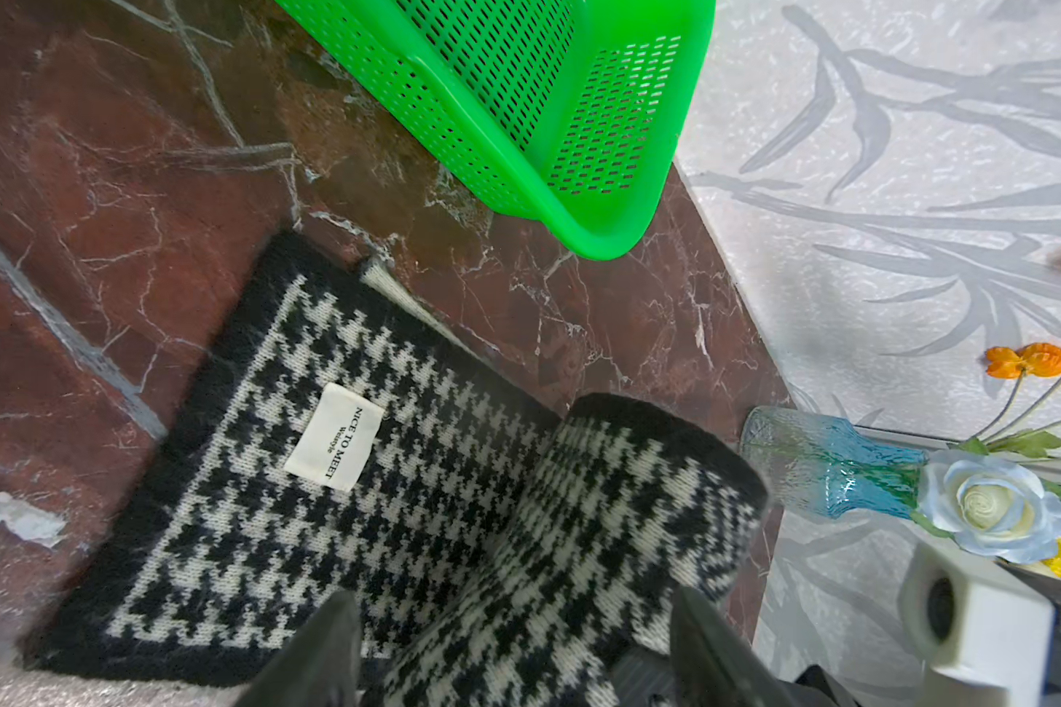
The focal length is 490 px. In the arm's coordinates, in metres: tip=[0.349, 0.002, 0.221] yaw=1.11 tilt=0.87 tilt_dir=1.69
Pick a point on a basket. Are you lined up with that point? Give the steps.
Basket: at (690, 53)
Spot straight below the gripper: (515, 614)
Gap right in the image ≈ 0.273 m
Gap up in the image ≈ 0.230 m
Image right, in the arm's axes = (cos(yaw), sin(yaw)) = (cos(1.11), sin(1.11)) = (0.445, 0.896)
Image up, in the arm's axes = (-sin(yaw), cos(yaw)) = (-0.896, 0.445)
Move = gap right × image right + gap up × image up = 0.273 × (0.445, 0.896) + 0.230 × (-0.896, 0.445) = (-0.085, 0.347) m
Target = tip + move = (0.349, 0.002) + (-0.085, 0.347) = (0.264, 0.349) m
Length of the move = √((-0.085)² + 0.347²) = 0.357 m
Lined up (within 0.02 m)? 0.357 ≥ 0.02, so no
